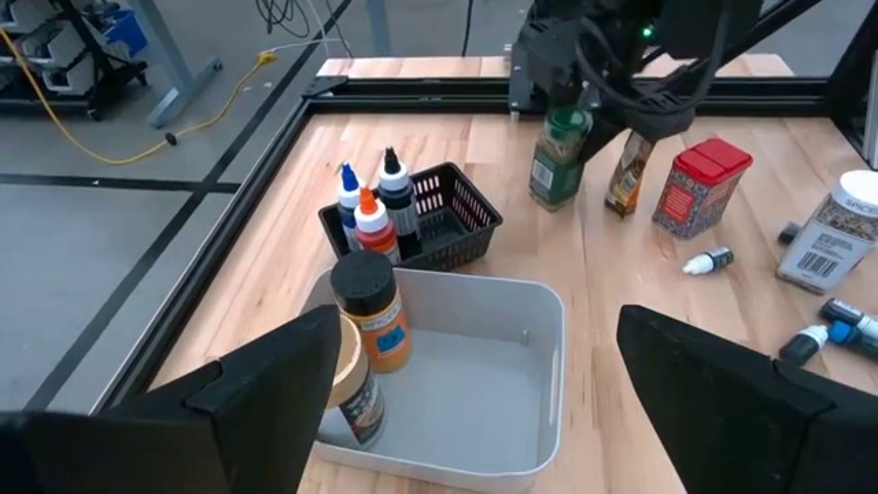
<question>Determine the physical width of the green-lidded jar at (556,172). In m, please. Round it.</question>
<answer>About 0.05 m.</answer>
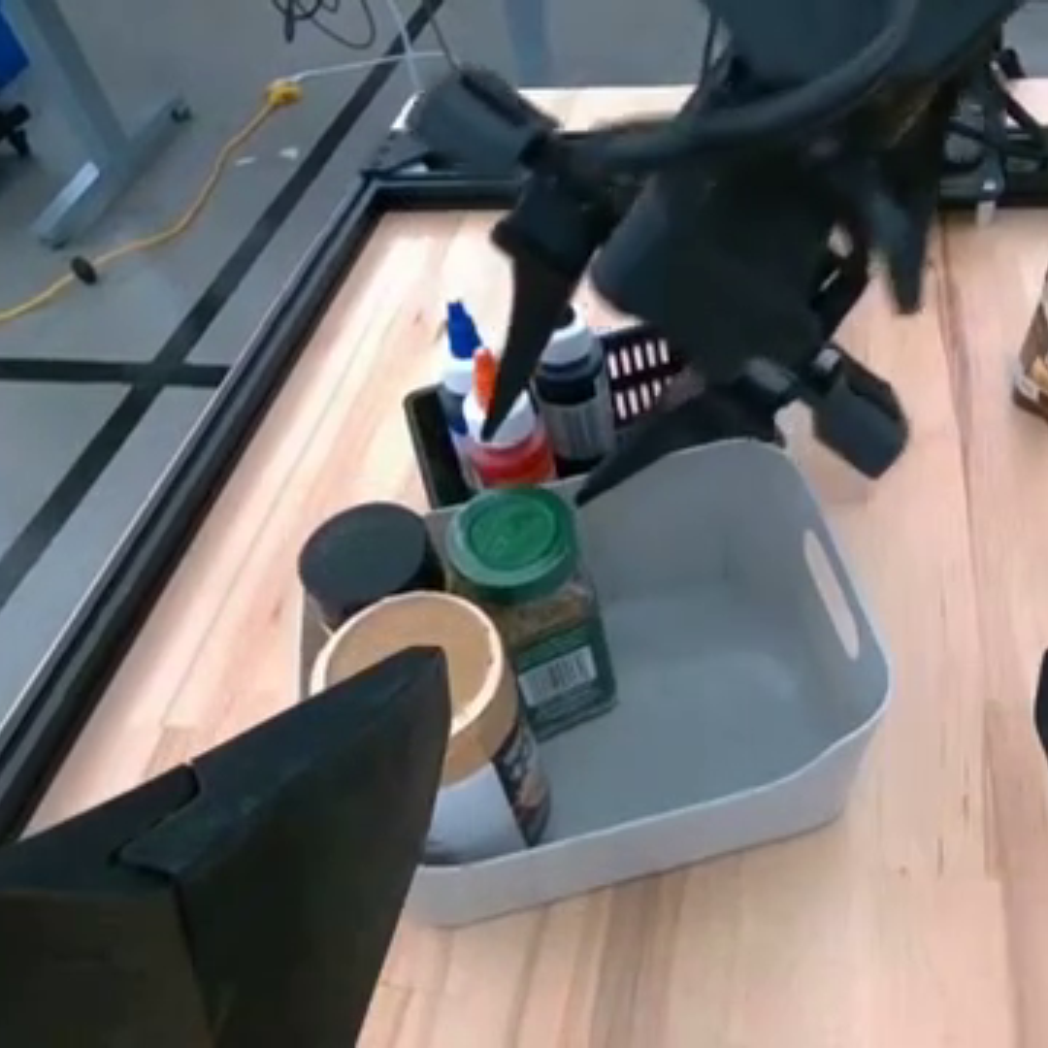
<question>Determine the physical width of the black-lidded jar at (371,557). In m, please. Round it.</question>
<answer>About 0.04 m.</answer>
